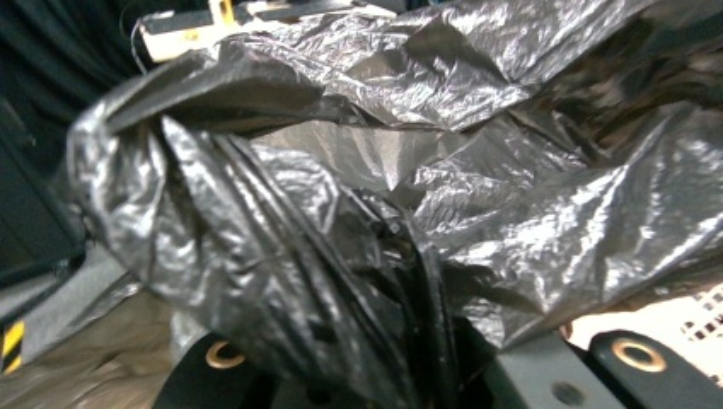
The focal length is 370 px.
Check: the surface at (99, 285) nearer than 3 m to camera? Yes
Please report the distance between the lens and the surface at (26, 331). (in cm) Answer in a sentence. The camera sees the surface at (26, 331) at a depth of 127.0 cm.
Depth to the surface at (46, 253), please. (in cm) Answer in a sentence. In camera coordinates, the surface at (46, 253) has a depth of 137.4 cm.
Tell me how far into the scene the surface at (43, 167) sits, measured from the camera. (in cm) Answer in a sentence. The depth of the surface at (43, 167) is 130.7 cm.
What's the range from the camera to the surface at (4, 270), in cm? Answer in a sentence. The surface at (4, 270) appears at a camera distance of 130.8 cm.
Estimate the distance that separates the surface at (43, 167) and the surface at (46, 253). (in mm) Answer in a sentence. Going straight from the surface at (43, 167) to the surface at (46, 253) covers 323 mm.
